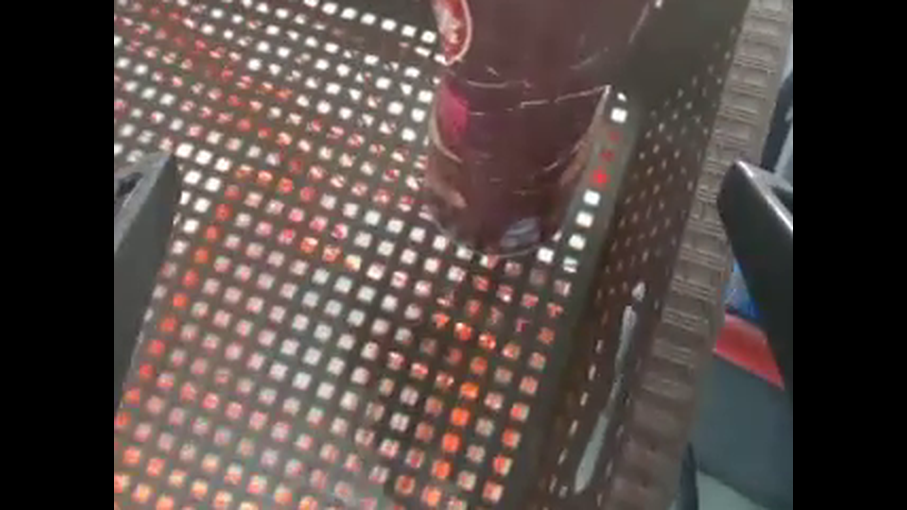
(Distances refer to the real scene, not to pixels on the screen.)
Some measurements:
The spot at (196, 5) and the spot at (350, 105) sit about 108 mm from each other.
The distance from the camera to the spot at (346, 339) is 307 mm.
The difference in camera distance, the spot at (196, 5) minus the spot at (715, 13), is 84 mm.
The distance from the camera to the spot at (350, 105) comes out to 337 mm.
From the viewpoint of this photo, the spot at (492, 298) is 310 mm away.
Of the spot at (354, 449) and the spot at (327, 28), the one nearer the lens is the spot at (354, 449).
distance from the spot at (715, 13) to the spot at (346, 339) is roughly 200 mm
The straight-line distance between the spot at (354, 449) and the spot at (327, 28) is 207 mm.
